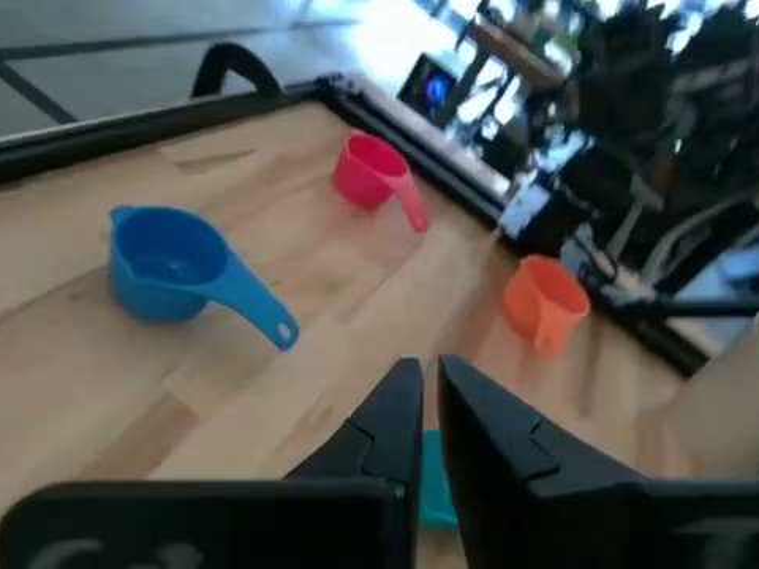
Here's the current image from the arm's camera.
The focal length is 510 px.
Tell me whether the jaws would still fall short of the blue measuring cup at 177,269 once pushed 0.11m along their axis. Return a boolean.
True
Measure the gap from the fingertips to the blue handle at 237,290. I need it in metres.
0.259m
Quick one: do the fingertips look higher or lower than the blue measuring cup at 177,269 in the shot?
Lower
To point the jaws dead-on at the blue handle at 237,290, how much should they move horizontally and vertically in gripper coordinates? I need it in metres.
0.107m to the left and 0.062m down
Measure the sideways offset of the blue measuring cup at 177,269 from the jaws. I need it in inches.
6.3in to the left
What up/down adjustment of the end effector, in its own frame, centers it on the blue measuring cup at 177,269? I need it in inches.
2.3in down
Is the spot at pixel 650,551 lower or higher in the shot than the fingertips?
Lower
